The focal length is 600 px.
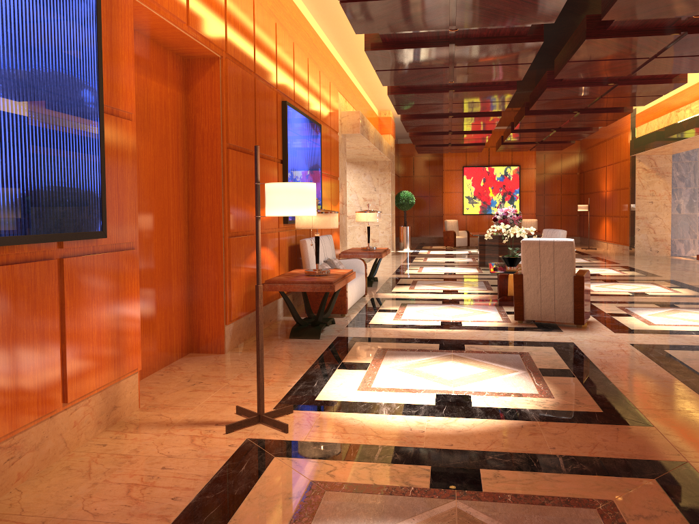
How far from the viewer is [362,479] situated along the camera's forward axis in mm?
2849

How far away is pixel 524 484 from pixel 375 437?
0.89 m

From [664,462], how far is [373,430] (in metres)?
1.51

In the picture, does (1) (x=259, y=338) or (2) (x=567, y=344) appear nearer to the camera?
(1) (x=259, y=338)

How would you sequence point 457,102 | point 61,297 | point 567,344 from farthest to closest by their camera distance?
point 457,102, point 567,344, point 61,297

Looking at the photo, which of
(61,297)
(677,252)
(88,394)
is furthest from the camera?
(677,252)

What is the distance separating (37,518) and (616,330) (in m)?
5.59

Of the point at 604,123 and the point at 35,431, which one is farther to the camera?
the point at 604,123

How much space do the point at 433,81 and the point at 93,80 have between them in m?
6.88

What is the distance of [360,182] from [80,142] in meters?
14.6

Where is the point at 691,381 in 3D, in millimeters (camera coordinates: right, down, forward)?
(2516, 1053, 4445)

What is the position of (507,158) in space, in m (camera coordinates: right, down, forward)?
(5.60, -2.81, 21.45)

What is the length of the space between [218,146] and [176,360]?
190 centimetres

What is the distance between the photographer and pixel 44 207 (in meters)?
2.86

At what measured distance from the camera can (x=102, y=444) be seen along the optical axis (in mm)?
3318

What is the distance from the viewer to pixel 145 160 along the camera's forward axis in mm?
4679

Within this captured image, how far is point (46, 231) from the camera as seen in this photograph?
113 inches

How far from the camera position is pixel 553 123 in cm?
1398

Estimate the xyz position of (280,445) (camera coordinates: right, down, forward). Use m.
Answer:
(-0.37, 1.13, 3.28)

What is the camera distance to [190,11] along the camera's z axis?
462 centimetres

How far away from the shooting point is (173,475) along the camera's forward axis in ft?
9.58

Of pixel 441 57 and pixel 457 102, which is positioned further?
pixel 457 102

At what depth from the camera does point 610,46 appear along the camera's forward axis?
7481 millimetres
